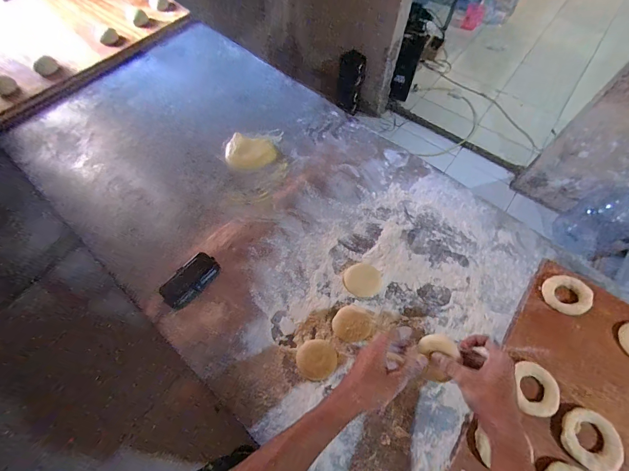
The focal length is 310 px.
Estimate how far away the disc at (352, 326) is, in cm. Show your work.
Edges: (331, 323), (373, 323)
Physical size across the view ≈ 7.3 cm
Apparent size = 373 - 331 = 42 px
Depth = focal length * physical size / apparent size = 310 * 7.3 / 42 = 53.9 cm
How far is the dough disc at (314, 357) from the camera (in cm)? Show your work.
Edges: (316, 338), (316, 381)
Physical size across the view ≈ 7.1 cm
Apparent size = 381 - 338 = 43 px
Depth = focal length * physical size / apparent size = 310 * 7.1 / 43 = 51.2 cm
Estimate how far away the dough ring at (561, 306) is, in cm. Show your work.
Edges: (541, 295), (593, 295)
Physical size across the view ≈ 9.5 cm
Apparent size = 593 - 541 = 52 px
Depth = focal length * physical size / apparent size = 310 * 9.5 / 52 = 56.6 cm
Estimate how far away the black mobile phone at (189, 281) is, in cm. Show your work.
Edges: (214, 257), (167, 304)
Physical size across the view ≈ 12.3 cm
Apparent size = sqrt((214 - 167)^2 + (304 - 257)^2) = 66 px
Depth = focal length * physical size / apparent size = 310 * 12.3 / 66 = 57.8 cm
